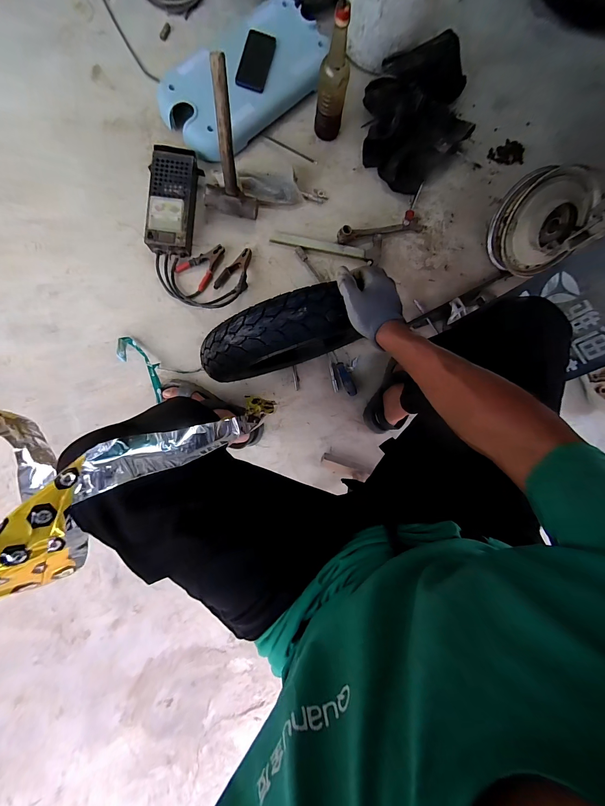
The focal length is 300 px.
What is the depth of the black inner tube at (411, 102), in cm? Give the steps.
Edge pixels: (416, 46), (416, 194)
Physical size across the line of sight ≈ 44.2 cm
Size in the image = 194 - 46 = 148 px
Depth = focal length · physical size / size in the image = 300 · 44.2 / 148 = 89.6 cm
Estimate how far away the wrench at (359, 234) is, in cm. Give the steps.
Edge pixels: (336, 235), (421, 230)
Physical size across the line of sight ≈ 25.2 cm
Size in the image = √((421 - 336)² + (235 - 230)²) = 85 px
Depth = focal length · physical size / size in the image = 300 · 25.2 / 85 = 88.9 cm
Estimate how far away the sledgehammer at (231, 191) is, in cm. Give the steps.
Edge pixels: (224, 54), (224, 214)
Physical size across the line of sight ≈ 39.2 cm
Size in the image = 214 - 54 = 160 px
Depth = focal length · physical size / size in the image = 300 · 39.2 / 160 = 73.5 cm
